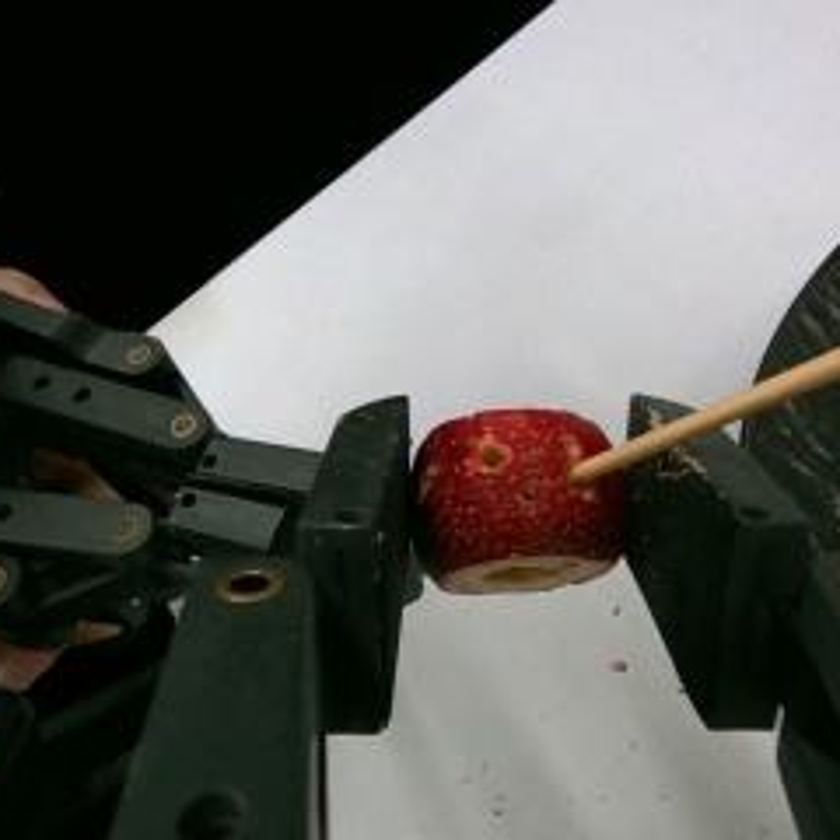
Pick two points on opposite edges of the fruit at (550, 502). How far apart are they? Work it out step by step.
Real span: about 2.6 cm
Edge pixels: (418, 502), (624, 502)
Apparent span = 624 - 418 = 206 px
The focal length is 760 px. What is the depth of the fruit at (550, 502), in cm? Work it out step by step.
Depth = focal length * real span / apparent span = 760 * 2.6 / 206 = 9.6 cm
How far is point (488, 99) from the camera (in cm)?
42.6
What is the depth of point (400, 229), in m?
0.386
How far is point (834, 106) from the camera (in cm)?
26.6
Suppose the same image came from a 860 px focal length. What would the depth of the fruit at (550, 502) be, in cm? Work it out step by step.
Depth = focal length * real span / apparent span = 860 * 2.6 / 206 = 10.9 cm
